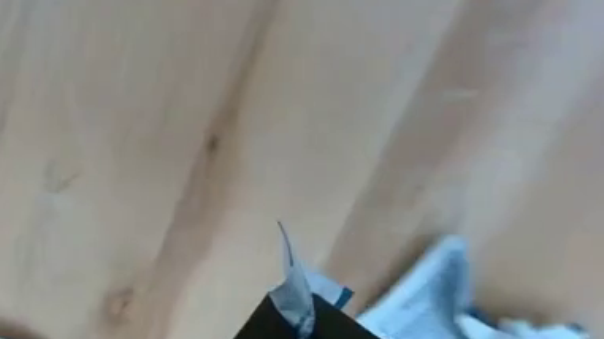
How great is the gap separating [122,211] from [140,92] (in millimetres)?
32

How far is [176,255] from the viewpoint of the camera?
0.459 feet

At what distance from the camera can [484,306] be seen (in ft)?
0.574

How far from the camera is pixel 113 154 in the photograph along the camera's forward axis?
12.5cm

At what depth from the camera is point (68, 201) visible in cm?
12.6

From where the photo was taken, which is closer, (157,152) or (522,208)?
(157,152)

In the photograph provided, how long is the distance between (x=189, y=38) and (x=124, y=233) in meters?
0.054

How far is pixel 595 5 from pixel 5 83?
0.479 feet

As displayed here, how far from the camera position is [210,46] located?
0.400ft

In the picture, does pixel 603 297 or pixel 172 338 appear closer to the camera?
pixel 172 338

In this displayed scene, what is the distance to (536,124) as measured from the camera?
6.01 inches

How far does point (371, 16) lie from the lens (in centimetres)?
12.9

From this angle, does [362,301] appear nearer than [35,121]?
No

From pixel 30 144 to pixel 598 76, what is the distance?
0.150 meters

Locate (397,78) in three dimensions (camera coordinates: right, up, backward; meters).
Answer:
(0.024, 0.023, -0.137)

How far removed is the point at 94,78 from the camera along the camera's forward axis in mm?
117

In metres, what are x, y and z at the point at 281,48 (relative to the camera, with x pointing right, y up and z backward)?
(-0.005, 0.029, -0.126)

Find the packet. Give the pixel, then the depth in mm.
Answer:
(294, 301), 98 mm
